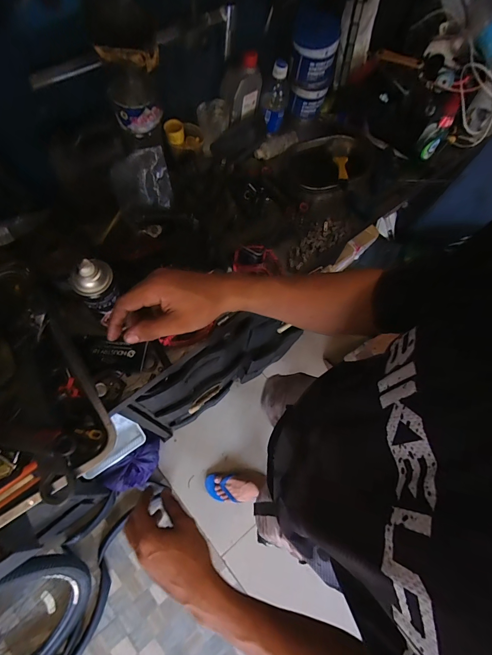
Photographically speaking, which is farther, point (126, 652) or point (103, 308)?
point (126, 652)

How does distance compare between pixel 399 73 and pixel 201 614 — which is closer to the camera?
pixel 201 614

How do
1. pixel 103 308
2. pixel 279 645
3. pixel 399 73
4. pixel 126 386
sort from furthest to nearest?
pixel 399 73 → pixel 126 386 → pixel 103 308 → pixel 279 645

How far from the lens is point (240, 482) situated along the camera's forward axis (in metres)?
1.220

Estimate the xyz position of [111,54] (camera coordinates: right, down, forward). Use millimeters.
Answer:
(-185, -371, 451)

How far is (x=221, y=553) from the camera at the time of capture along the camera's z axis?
118.3cm

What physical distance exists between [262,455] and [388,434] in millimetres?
1157

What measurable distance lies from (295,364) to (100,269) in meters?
1.130

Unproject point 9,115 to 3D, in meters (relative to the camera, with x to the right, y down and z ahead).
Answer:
(-0.355, -0.315, 0.479)

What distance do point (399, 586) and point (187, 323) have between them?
0.936ft

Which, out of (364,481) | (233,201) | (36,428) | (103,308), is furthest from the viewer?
(233,201)

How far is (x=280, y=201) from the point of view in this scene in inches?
29.79

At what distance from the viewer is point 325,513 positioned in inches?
13.17

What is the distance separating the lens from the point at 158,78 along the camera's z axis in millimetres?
678

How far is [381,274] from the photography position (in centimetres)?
43.3

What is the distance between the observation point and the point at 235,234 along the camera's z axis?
71.4cm

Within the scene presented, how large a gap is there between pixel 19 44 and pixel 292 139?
0.568 meters

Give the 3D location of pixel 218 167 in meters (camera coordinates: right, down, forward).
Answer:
(-0.065, -0.356, 0.742)

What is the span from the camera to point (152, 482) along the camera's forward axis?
3.999ft

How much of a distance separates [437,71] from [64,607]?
6.406 ft

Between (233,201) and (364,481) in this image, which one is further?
(233,201)

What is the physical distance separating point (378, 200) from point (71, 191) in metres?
0.664

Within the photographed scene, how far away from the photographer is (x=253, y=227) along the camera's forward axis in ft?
2.404
